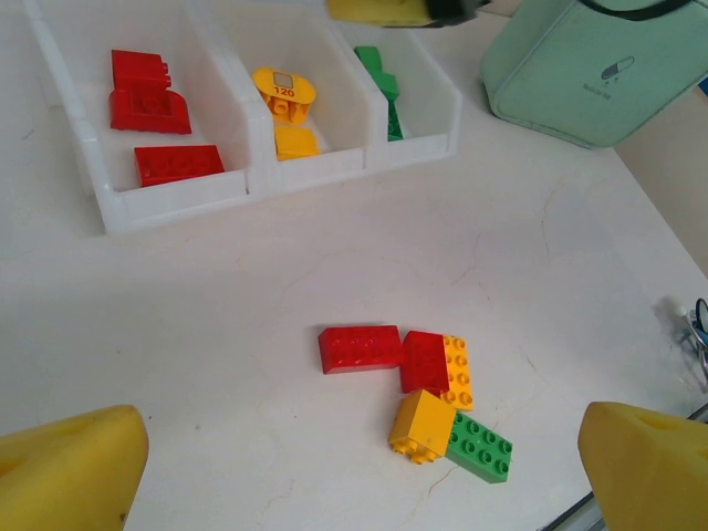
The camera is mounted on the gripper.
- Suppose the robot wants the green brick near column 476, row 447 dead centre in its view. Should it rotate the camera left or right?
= right
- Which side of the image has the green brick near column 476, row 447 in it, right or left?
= right
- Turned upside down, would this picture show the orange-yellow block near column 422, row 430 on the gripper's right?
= no
